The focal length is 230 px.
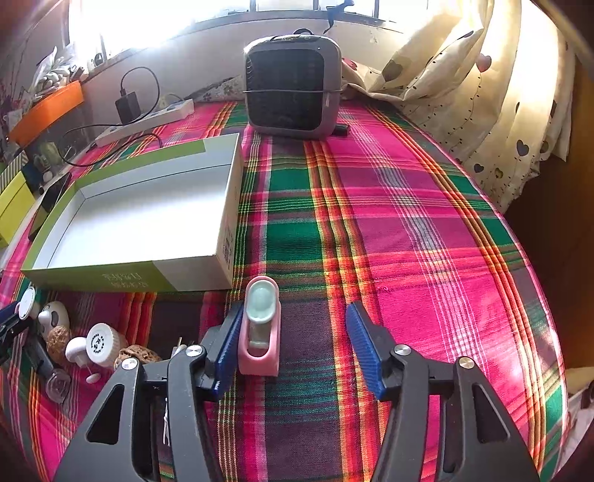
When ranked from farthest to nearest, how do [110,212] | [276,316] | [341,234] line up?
[110,212], [341,234], [276,316]

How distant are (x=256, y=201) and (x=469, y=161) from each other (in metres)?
0.612

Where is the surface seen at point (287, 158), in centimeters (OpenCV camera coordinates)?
(-0.8, -9.5, 22.7)

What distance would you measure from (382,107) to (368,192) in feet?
1.104

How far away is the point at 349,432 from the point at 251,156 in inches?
10.06

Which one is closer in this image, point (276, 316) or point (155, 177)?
point (276, 316)

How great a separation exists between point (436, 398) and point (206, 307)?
14.6 cm

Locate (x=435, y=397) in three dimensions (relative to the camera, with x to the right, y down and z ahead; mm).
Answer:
(78, 83, 90)

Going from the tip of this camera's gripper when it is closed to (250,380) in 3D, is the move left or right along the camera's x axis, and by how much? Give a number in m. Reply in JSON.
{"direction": "left", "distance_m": 0.024}

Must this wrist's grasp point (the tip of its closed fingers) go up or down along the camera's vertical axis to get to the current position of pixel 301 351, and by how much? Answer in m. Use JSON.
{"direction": "down", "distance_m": 0.018}

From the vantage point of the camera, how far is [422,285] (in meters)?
0.134

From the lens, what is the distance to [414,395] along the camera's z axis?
53mm

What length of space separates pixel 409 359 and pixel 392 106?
51.2 cm

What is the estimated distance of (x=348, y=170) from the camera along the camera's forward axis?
0.215m

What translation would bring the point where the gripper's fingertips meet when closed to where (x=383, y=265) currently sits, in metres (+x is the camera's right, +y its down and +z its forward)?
(0.058, -0.025, 0.015)

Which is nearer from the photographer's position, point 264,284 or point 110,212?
point 264,284

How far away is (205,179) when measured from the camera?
20.4 cm

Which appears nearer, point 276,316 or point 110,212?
point 276,316

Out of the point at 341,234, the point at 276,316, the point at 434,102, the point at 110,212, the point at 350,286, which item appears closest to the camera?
the point at 276,316

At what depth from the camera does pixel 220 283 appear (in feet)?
0.417

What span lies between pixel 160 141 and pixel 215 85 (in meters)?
0.239

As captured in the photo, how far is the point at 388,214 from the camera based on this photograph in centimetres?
17.5

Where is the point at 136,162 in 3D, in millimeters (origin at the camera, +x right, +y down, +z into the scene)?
(-173, -94, 191)

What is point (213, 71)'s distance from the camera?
0.382 metres

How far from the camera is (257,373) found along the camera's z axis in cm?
9.6

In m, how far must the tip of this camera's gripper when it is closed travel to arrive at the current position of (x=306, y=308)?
0.006

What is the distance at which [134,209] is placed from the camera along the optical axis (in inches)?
7.28
